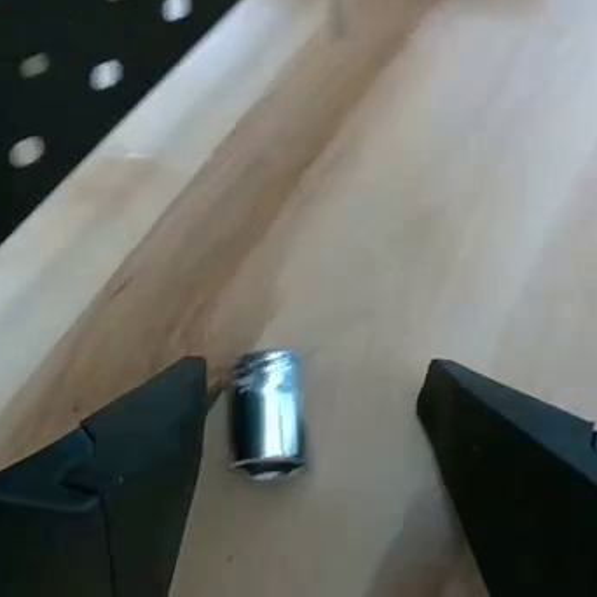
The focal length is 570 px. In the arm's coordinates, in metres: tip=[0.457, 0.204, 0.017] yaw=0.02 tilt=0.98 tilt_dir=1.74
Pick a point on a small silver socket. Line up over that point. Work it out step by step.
Small silver socket: at (267, 412)
Where the gripper would land: (322, 388)
Gap right in the picture ~ -0.010 m
Gap up in the picture ~ -0.007 m
Picture right, in the arm's axes = (cos(yaw), sin(yaw)) = (cos(0.02), sin(0.02)) = (1.000, 0.020)
Picture up, in the arm's axes = (-sin(yaw), cos(yaw)) = (-0.020, 1.000)
Move = gap right * picture right + gap up * picture up = -0.010 * (1.000, 0.020) + (-0.007) * (-0.020, 1.000) = (-0.010, -0.007) m
New position = tip + move = (0.457, 0.204) + (-0.010, -0.007) = (0.447, 0.197) m
Length of the move = sqrt((-0.010)**2 + (-0.007)**2) = 0.012 m
Already lined up (within 0.02 m)? 0.012 < 0.02, so yes
